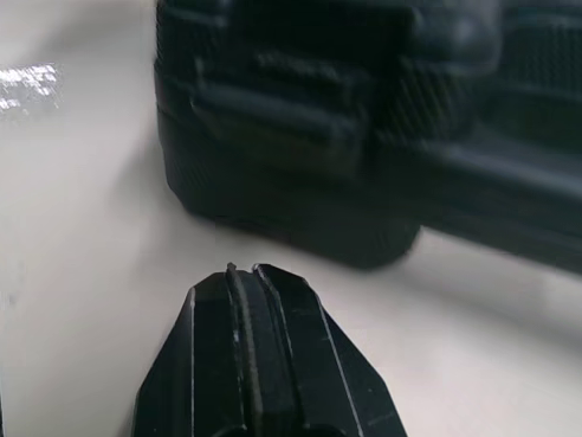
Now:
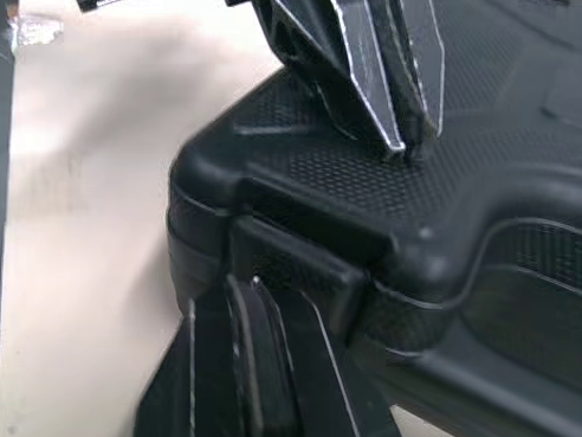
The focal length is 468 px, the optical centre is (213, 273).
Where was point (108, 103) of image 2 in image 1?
[71, 24]
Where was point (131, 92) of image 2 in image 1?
[95, 14]
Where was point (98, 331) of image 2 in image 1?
[87, 212]
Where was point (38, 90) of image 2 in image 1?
out of view
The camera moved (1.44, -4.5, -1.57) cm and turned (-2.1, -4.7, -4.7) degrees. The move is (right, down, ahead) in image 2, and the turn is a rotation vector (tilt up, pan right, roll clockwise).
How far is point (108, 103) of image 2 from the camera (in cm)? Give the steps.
In image 1: (71, 24)
Lens distortion: small
With the camera's turn undone = (71, 24) rotated by (2.1, 4.7, 4.7) degrees = (131, -3)
Shift in y = -3 - 103 = -106 px
Pixels from centre = -3 - 273 = -276 px
Depth = (focal length * move down - pixels from centre * move ahead) / shift = (468 * (-4.5) - (-276) * (-1.57)) / (-106) = (-2106 - 433.32) / (-106) = -2539.32 / (-106) = 24.0 cm
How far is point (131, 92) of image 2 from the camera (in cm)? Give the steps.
In image 1: (95, 14)
Lens distortion: small
With the camera's turn undone = (95, 14) rotated by (2.1, 4.7, 4.7) degrees = (155, -12)
Shift in y = -12 - 92 = -104 px
Pixels from centre = -12 - 273 = -285 px
Depth = (focal length * move down - pixels from centre * move ahead) / shift = (468 * (-4.5) - (-285) * (-1.57)) / (-104) = (-2106 - 447.45) / (-104) = -2553.45 / (-104) = 24.6 cm
